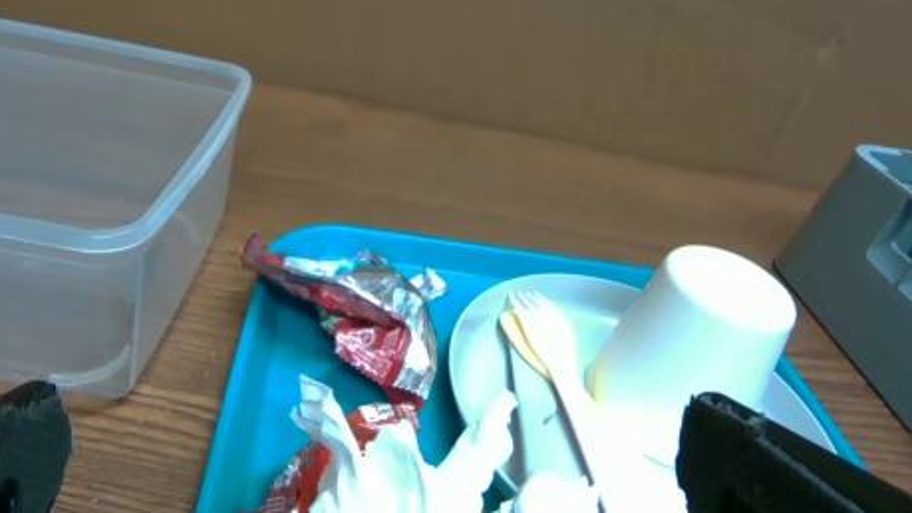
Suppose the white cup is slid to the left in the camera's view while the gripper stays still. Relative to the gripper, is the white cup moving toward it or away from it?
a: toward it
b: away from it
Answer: a: toward it
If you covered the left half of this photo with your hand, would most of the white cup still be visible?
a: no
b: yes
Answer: b: yes
